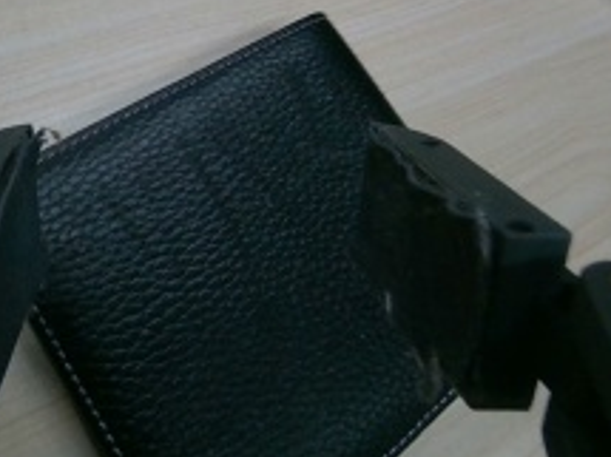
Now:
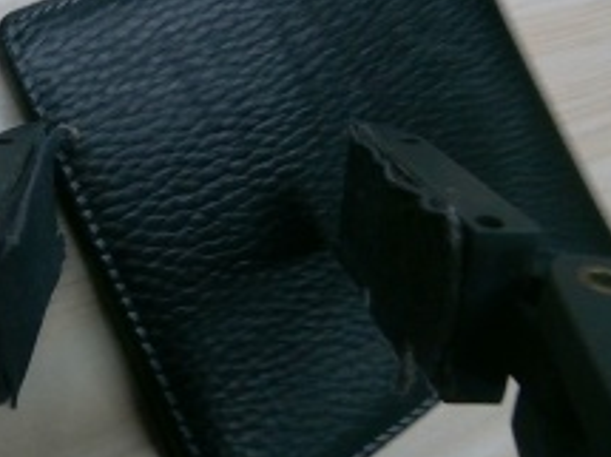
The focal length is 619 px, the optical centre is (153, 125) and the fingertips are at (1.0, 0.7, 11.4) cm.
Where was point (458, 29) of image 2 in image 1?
[353, 136]
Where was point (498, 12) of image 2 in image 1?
[392, 112]
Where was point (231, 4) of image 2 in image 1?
[154, 150]
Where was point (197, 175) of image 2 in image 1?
[141, 297]
